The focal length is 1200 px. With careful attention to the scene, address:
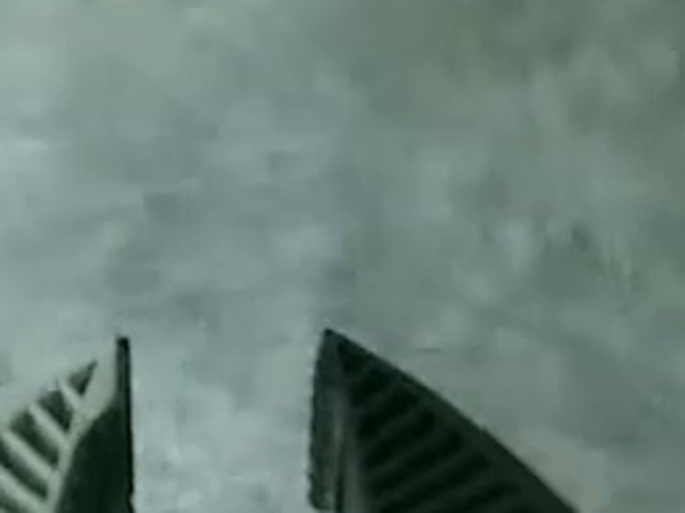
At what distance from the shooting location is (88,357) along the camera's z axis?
13.2cm

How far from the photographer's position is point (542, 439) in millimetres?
135

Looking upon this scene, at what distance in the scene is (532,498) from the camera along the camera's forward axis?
103 mm

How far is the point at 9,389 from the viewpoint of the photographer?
0.436ft

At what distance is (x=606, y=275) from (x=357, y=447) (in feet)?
0.121

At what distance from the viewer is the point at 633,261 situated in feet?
0.428

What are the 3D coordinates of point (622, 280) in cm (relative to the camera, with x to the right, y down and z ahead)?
(3.0, 0.2, 13.1)

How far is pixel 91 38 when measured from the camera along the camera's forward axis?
0.408ft

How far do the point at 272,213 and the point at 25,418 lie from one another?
0.034m

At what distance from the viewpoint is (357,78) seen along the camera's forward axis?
0.126 m

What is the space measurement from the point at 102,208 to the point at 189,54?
0.019 m

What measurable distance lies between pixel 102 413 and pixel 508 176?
0.049 m

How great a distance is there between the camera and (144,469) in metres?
0.135

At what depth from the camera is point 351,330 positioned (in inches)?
5.19

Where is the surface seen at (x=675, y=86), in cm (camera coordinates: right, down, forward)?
(3.5, -1.8, 12.7)

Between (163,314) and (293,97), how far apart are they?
0.028 meters

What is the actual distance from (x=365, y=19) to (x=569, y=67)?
0.022 m

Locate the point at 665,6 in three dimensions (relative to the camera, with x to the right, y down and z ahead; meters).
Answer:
(0.033, -0.026, 0.125)
